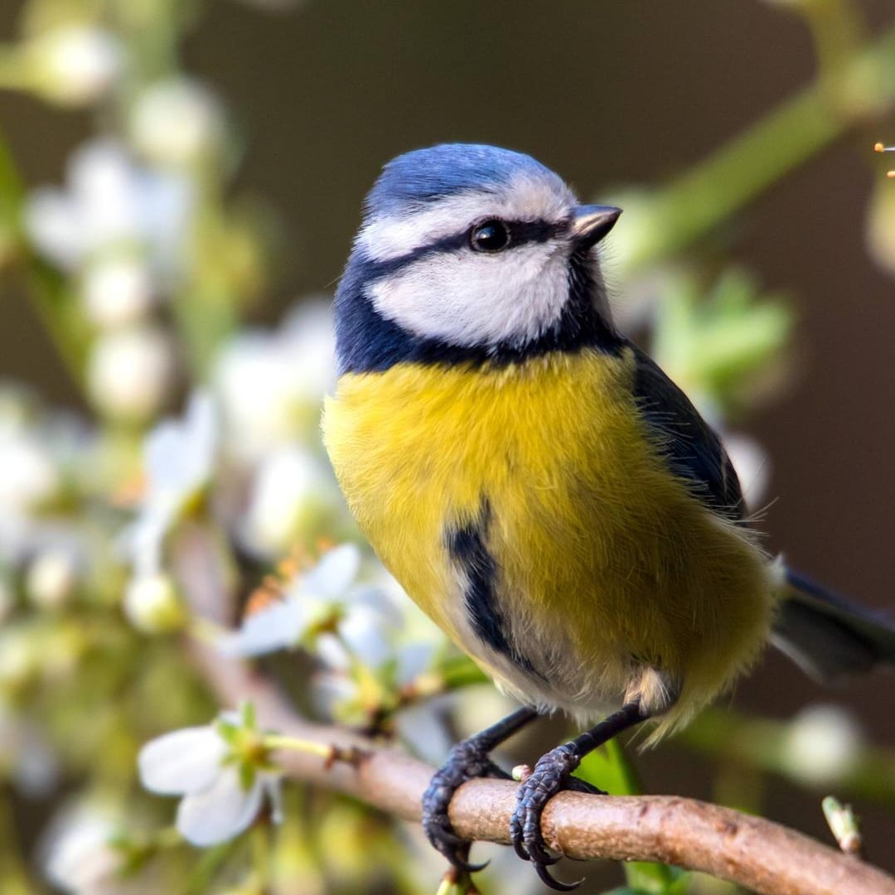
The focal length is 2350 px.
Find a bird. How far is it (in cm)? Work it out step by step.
Location: (550, 481)
Opposite edges: (391, 162), (677, 723)
Apparent size = √((677 − 391)² + (723 − 162)²) = 630 px
Real size ≈ 8.6 cm
Distance = focal length × real size / apparent size = 2350 × 8.6 / 630 = 32.1 cm
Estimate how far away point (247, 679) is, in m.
0.318
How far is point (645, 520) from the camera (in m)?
0.315
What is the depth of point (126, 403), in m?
0.367
